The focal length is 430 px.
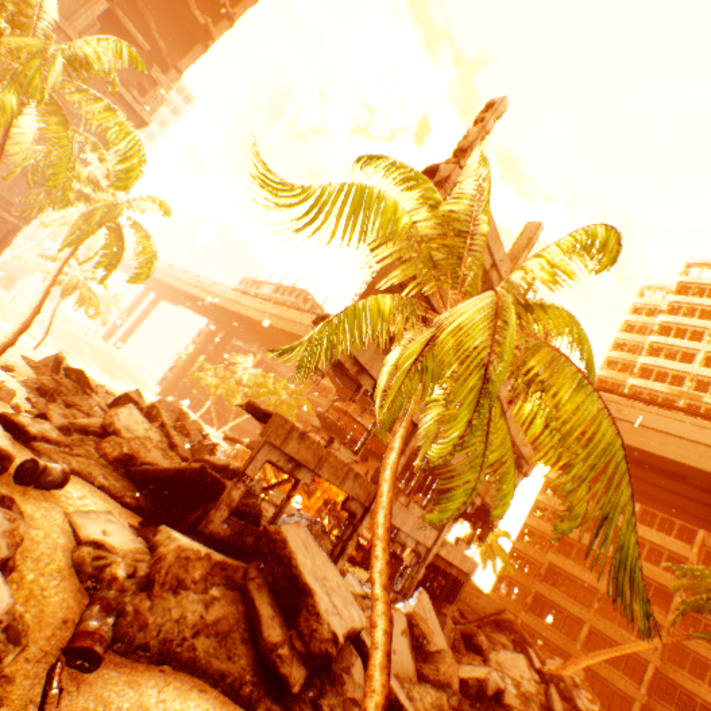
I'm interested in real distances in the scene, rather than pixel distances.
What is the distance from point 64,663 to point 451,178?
12.9 metres

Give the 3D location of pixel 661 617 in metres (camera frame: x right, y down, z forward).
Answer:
(25.28, 21.59, 35.05)

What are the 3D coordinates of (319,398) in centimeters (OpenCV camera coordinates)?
(-559, 673, 6706)

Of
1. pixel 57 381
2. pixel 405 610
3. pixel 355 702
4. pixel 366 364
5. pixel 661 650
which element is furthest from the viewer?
pixel 661 650

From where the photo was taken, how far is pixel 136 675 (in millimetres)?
6598

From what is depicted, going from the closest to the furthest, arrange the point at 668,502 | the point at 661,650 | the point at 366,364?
the point at 366,364
the point at 668,502
the point at 661,650

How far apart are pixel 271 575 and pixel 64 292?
1328 inches

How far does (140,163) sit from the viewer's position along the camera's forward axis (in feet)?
40.8

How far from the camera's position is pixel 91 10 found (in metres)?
23.8

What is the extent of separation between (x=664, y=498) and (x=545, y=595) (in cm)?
1522

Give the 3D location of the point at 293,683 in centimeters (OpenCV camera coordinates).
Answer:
(-105, 561, 733)

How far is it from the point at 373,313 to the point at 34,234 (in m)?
74.1

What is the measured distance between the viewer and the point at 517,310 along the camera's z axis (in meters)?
6.57

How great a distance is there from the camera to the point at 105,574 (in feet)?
24.1

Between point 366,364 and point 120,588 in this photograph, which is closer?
point 120,588

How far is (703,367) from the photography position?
44.3 metres

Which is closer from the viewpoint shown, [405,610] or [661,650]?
[405,610]

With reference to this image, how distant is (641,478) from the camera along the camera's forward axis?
102 ft

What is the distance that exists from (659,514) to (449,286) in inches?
1762

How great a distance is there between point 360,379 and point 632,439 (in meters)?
24.6

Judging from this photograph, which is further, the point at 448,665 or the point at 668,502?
the point at 668,502

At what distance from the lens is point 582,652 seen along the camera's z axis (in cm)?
3633

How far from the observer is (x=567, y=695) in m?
15.4
